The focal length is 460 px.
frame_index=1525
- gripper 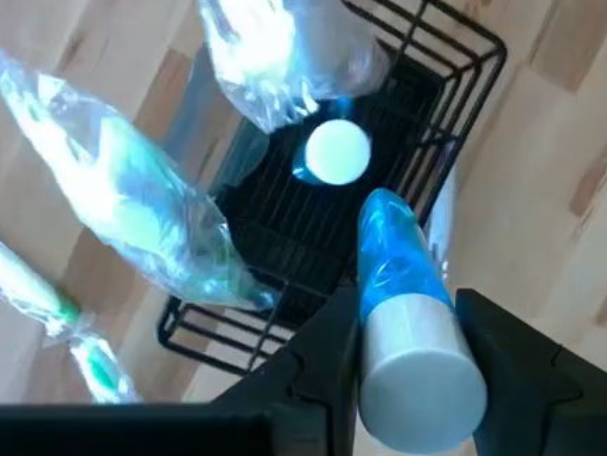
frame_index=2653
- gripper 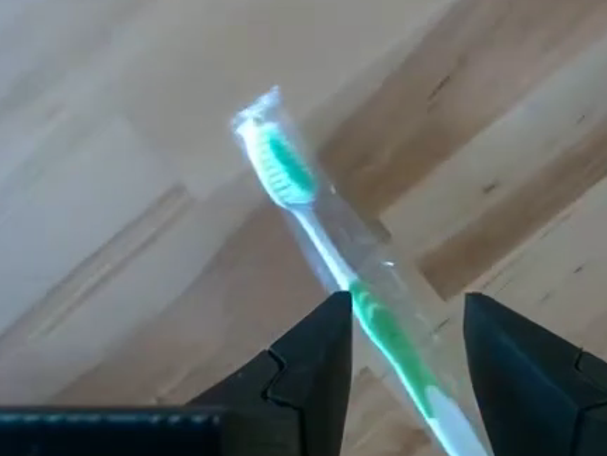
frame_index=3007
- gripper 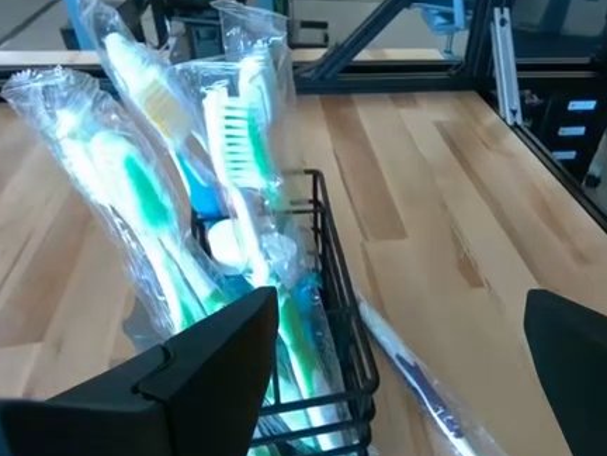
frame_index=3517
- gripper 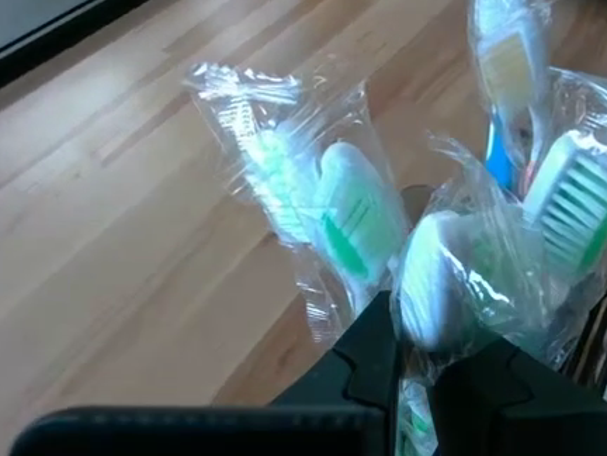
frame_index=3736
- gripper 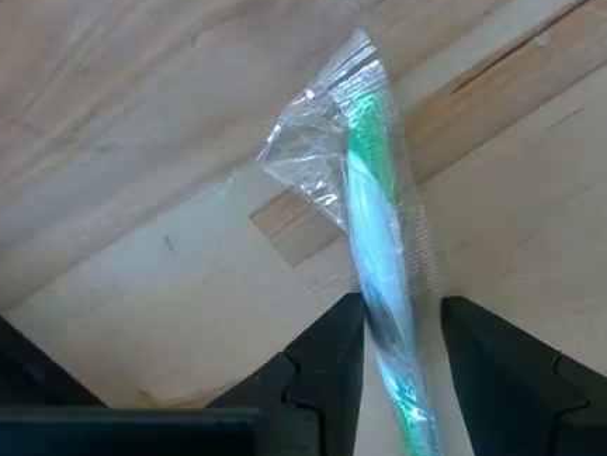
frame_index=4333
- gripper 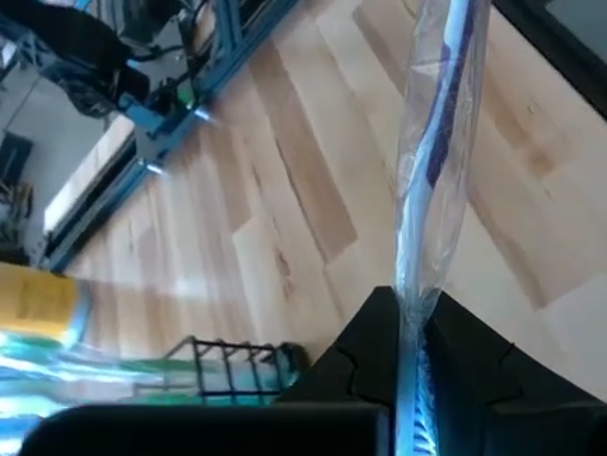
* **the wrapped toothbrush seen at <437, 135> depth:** 10.6 centimetres
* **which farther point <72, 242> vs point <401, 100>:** Point <72, 242>
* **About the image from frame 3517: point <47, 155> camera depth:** 37.0 centimetres
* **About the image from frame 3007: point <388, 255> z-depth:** 37.8 centimetres
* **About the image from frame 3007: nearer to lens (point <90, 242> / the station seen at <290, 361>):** The station seen at <290, 361>
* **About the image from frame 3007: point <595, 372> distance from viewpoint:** 7.3 centimetres
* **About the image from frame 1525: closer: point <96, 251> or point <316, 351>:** Point <316, 351>
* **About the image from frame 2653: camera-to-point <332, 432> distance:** 8.0 centimetres
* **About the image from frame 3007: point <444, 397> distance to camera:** 26.5 centimetres
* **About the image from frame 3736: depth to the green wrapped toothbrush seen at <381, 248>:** 8.8 centimetres
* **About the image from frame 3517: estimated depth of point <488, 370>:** 6.3 centimetres
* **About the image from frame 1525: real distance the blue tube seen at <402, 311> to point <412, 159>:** 19.5 centimetres
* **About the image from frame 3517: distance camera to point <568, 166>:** 9.5 centimetres
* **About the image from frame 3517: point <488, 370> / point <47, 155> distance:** 38.4 centimetres
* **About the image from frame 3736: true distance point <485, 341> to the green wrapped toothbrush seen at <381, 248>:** 2.6 centimetres
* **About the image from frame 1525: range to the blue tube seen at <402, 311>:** 8.2 centimetres
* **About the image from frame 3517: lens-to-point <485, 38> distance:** 12.3 centimetres
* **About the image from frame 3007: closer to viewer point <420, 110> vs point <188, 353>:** Point <188, 353>
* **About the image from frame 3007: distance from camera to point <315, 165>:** 49.5 centimetres
